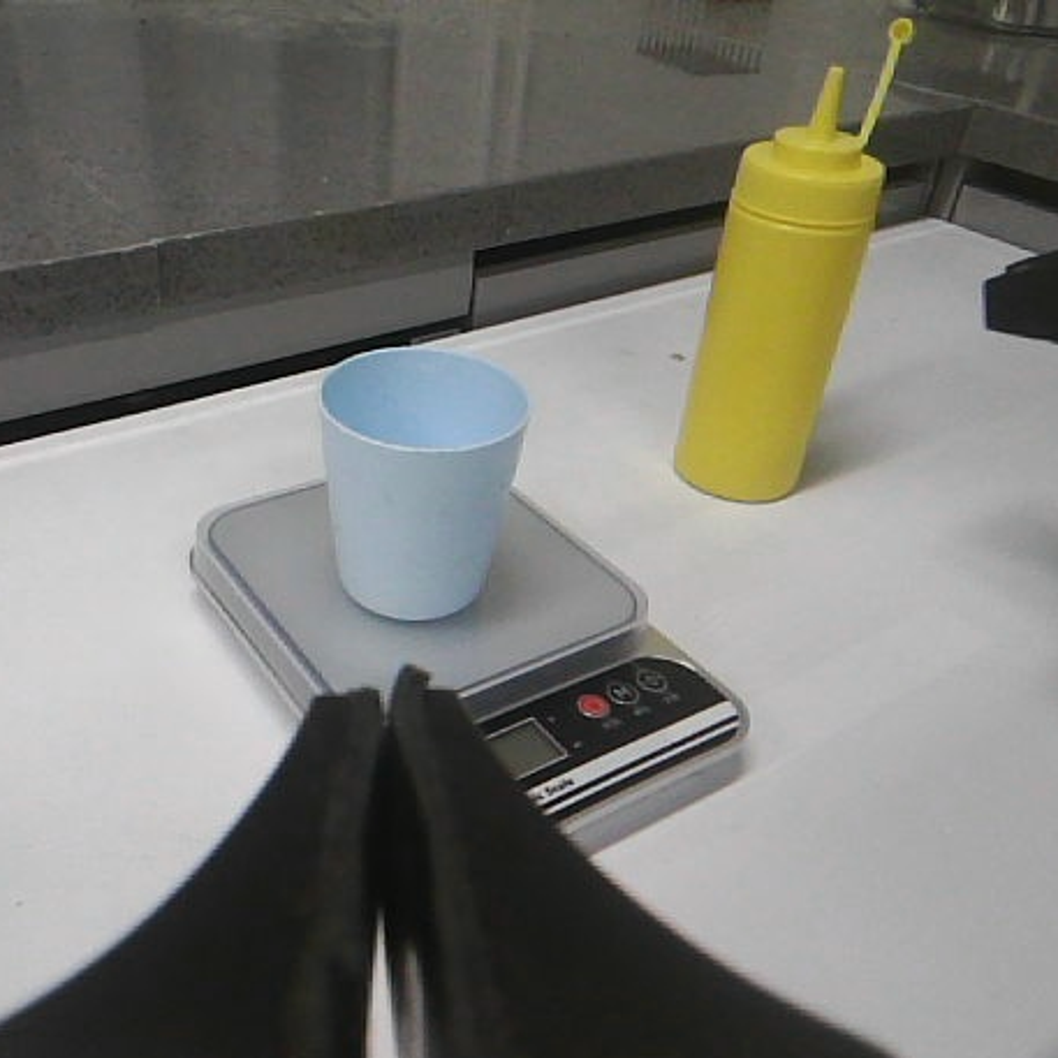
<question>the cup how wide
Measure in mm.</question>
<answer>about 65 millimeters</answer>
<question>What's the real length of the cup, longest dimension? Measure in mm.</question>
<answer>about 103 millimeters</answer>
